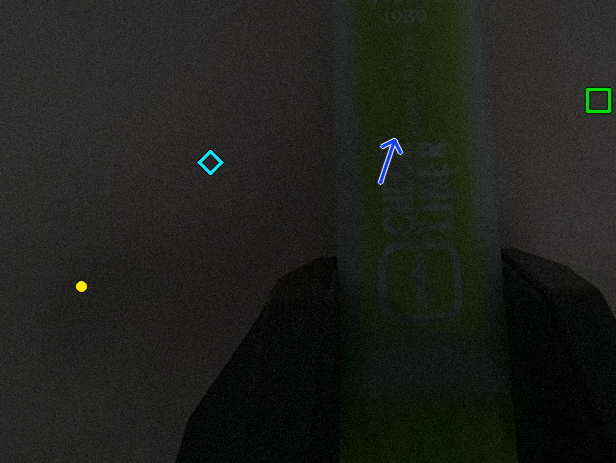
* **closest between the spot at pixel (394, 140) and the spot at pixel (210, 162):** The spot at pixel (394, 140).
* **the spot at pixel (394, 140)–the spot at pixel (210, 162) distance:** 37 millimetres.
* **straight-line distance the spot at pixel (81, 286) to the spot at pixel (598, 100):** 97 millimetres.
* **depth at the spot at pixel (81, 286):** 107 millimetres.
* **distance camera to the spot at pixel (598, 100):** 107 millimetres.
